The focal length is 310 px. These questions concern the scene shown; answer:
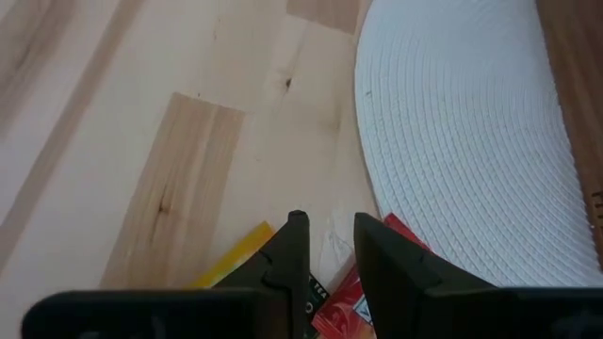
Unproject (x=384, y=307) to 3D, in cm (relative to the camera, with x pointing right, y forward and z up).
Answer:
(2.1, 7.7, -3.5)

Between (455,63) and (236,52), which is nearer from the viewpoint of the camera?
(236,52)

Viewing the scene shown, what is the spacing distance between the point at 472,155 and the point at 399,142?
4.6 centimetres

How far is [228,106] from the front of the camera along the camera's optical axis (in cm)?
15.5

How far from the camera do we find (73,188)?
12.5 cm

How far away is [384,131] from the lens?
0.170m

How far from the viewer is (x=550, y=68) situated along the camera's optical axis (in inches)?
8.65

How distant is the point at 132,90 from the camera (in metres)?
0.146

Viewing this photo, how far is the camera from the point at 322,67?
17.7cm

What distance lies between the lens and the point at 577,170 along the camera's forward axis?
19.2 cm

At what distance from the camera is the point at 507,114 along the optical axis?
0.195m

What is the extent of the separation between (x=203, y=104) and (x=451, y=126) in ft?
0.461

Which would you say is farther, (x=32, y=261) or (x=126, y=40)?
(x=126, y=40)

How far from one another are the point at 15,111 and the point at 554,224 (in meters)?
0.276

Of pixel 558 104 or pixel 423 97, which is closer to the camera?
pixel 423 97

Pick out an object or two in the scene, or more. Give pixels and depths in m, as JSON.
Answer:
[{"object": "red sachet", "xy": [353, 300], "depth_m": 0.132}]

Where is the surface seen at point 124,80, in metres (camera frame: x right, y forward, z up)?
(-0.086, 0.147, 0.043)

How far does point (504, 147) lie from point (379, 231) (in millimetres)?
144
